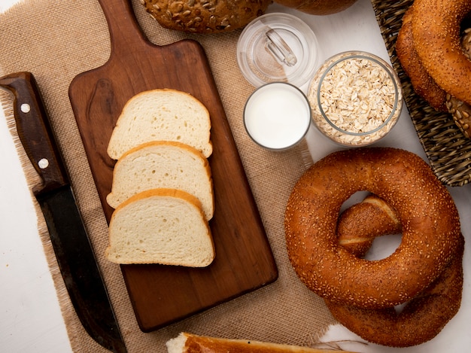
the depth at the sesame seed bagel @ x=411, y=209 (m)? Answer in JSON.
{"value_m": 0.650}
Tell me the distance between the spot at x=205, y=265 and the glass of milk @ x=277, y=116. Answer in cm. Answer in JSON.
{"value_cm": 17.4}
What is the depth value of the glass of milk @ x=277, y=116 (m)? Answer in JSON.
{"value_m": 0.658}
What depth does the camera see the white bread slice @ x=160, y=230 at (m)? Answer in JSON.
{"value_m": 0.683}
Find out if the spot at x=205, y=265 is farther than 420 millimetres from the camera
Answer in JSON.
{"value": true}
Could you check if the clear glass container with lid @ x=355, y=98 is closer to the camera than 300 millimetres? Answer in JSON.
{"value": false}
